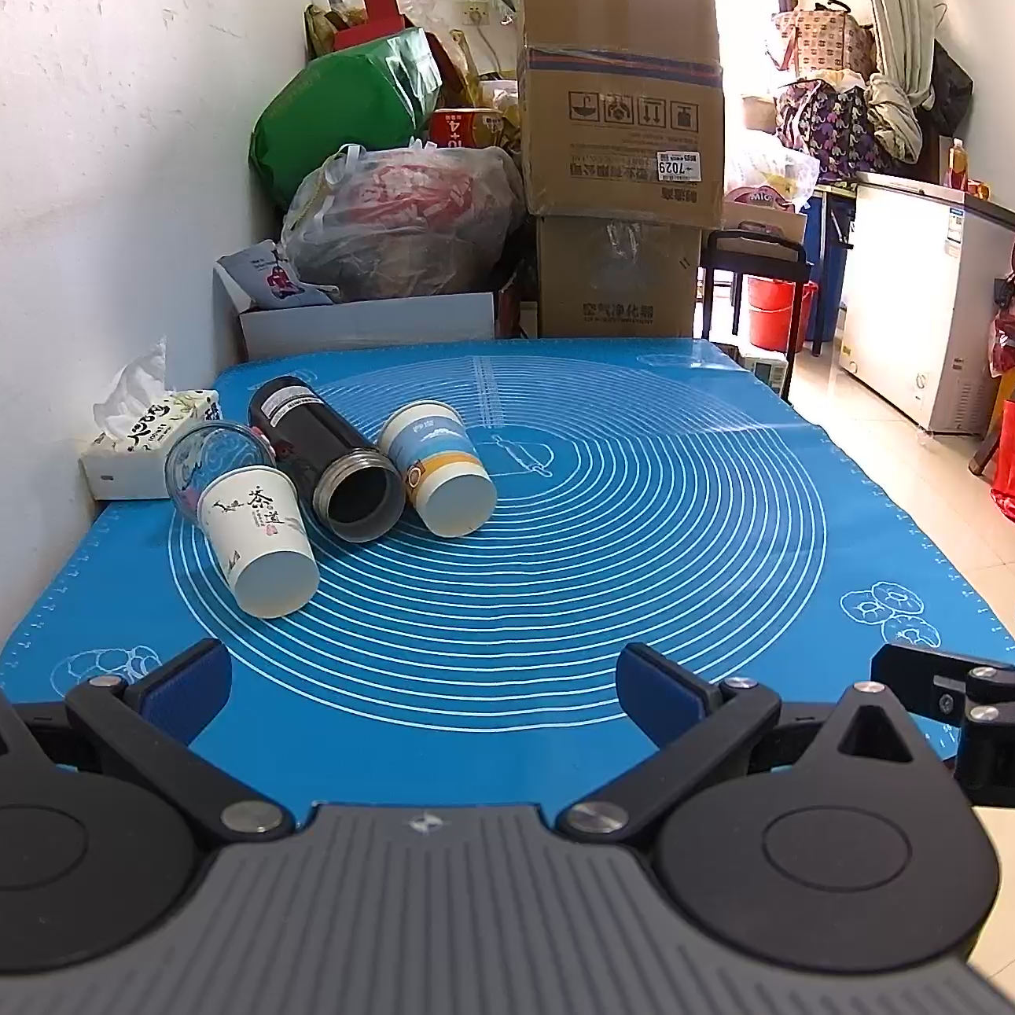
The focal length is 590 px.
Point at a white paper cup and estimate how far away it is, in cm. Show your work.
Location: (245, 513)
Edge pixels: (216, 562), (303, 522)
Span in the image = √((303 - 216)² + (562 - 522)²) = 96 px
Actual span ≈ 5.6 cm
Depth = focal length × actual span / span in the image = 590 × 5.6 / 96 = 34.4 cm
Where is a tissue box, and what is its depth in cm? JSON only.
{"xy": [123, 470], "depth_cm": 45.1}
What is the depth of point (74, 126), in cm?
38.1
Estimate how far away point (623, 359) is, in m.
0.678
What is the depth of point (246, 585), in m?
0.314
